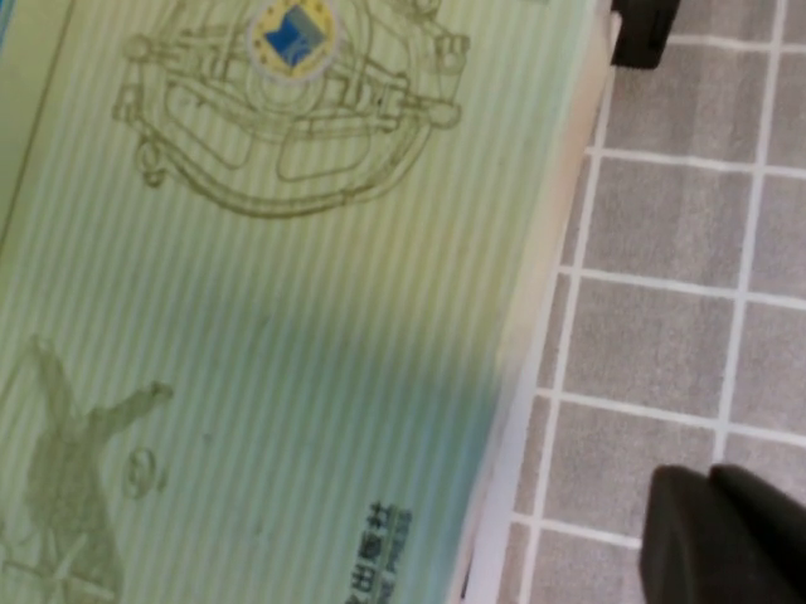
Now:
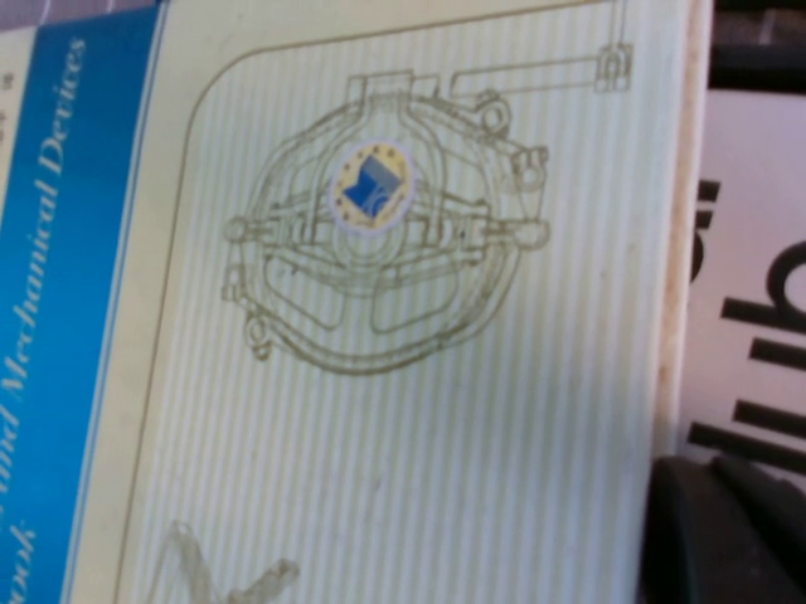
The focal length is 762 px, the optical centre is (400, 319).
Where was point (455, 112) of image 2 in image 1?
out of view
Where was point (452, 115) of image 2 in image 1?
out of view
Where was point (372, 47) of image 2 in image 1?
out of view
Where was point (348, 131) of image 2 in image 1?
out of view
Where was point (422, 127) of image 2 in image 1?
out of view
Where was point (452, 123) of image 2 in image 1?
out of view
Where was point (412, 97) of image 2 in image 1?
out of view
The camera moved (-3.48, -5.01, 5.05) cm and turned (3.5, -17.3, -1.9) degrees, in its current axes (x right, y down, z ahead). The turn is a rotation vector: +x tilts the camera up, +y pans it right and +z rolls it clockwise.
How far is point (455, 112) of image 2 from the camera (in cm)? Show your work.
Same point in image 1: out of view, so can't triangulate
Depth by eye ~ 12.7 cm
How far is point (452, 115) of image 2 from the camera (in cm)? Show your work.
Same point in image 1: out of view, so can't triangulate
Depth by eye ~ 12.7 cm
